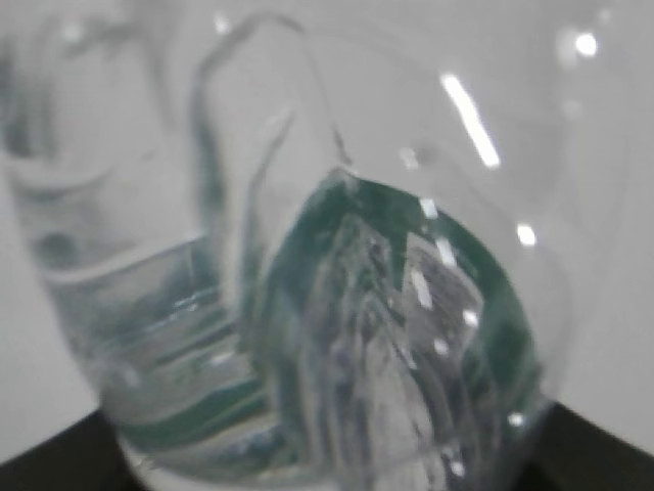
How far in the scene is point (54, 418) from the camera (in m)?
0.226

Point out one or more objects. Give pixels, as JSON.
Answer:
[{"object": "bottle", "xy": [337, 306]}]

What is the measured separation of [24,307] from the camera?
22.3 cm

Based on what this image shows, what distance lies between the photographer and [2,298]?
0.694ft

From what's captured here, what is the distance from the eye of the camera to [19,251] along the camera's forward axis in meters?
0.227

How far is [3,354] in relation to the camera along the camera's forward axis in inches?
8.12

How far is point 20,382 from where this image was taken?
21.2cm
